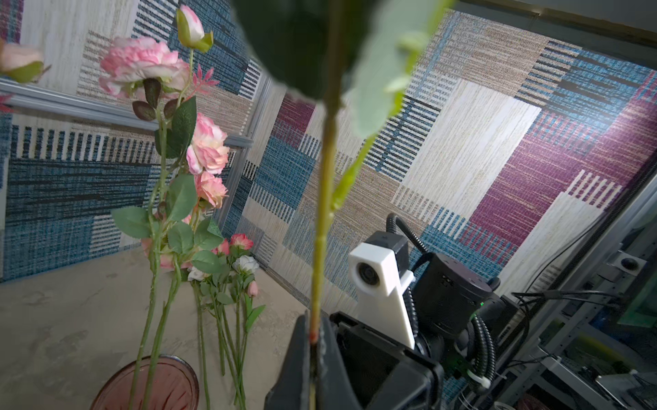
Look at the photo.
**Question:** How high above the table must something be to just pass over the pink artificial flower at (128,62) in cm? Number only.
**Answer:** 52.8

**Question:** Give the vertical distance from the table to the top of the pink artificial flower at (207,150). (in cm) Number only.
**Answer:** 48.7

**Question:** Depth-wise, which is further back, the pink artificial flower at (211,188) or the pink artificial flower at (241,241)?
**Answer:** pink artificial flower at (241,241)

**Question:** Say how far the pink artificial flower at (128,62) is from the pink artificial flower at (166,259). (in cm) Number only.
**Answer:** 21.0

